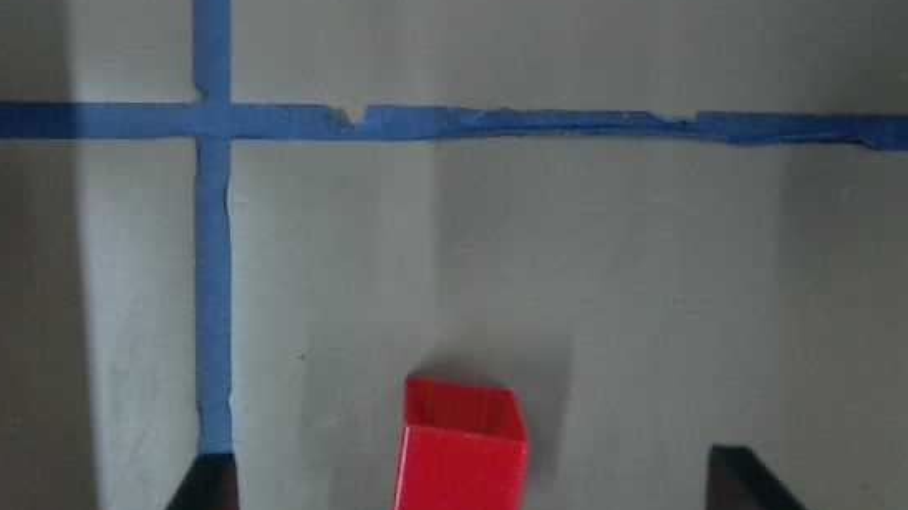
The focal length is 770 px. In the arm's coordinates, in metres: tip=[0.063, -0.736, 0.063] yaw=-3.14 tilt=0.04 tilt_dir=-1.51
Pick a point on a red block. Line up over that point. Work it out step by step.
Red block: pixel (461, 474)
Going straight down, the gripper lands at: (456, 391)
Gap right in the image ≈ 0.000 m
Gap up in the image ≈ -0.014 m
Image right, in the arm's axes = (cos(yaw), sin(yaw)) = (cos(-3.14), sin(-3.14)) = (-1.000, -0.002)
Image up, in the arm's axes = (-sin(yaw), cos(yaw)) = (0.002, -1.000)
Move = gap right × image right + gap up × image up = 0.000 × (-1.000, -0.002) + (-0.014) × (0.002, -1.000) = (0.000, 0.014) m
Target = tip + move = (0.063, -0.736) + (0.000, 0.014) = (0.063, -0.722) m
Distance to move = √(0.000² + 0.014²) = 0.014 m
Already lined up (within 0.02 m)? 0.014 < 0.02, so yes
